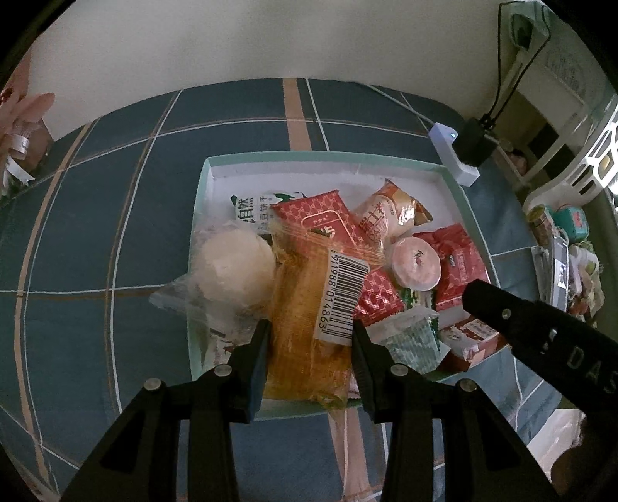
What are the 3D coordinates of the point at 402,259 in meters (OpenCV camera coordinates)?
(0.075, -0.005, 0.179)

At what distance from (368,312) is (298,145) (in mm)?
215

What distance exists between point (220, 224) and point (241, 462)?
190 millimetres

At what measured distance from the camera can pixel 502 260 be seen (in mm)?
248

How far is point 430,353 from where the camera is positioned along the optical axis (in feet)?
0.457

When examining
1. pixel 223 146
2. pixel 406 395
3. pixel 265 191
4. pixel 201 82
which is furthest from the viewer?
pixel 201 82

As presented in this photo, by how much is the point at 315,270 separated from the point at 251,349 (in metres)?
0.045

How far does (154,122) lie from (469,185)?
0.502 meters

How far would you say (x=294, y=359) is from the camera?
97 millimetres

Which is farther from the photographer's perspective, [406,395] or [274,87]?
[274,87]

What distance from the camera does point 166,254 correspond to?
19.5 centimetres

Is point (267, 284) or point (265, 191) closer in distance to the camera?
point (267, 284)

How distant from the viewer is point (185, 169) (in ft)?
0.766

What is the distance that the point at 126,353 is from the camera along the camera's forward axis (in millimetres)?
156

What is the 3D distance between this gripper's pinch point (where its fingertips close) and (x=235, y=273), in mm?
53

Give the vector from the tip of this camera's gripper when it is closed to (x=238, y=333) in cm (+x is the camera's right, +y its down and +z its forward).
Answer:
(-4.5, 0.9, 1.3)

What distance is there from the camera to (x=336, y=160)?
23.7cm

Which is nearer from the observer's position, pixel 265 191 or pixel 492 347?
pixel 492 347

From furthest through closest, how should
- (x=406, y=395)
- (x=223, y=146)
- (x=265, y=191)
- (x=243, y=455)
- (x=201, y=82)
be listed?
(x=201, y=82)
(x=223, y=146)
(x=265, y=191)
(x=243, y=455)
(x=406, y=395)

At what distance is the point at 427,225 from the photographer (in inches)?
9.58

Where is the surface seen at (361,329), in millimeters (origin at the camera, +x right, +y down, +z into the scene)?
(24, 29, 101)

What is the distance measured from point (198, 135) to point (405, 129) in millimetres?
314

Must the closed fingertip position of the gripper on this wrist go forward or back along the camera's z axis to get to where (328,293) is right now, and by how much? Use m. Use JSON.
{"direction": "back", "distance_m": 0.026}

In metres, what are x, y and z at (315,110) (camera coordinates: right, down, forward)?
(0.010, -0.233, 0.301)

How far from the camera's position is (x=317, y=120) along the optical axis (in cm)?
29.1

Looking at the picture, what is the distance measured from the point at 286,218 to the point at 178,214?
0.122 meters

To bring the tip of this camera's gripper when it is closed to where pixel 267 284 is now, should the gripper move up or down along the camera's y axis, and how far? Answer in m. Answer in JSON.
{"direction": "up", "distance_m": 0.023}
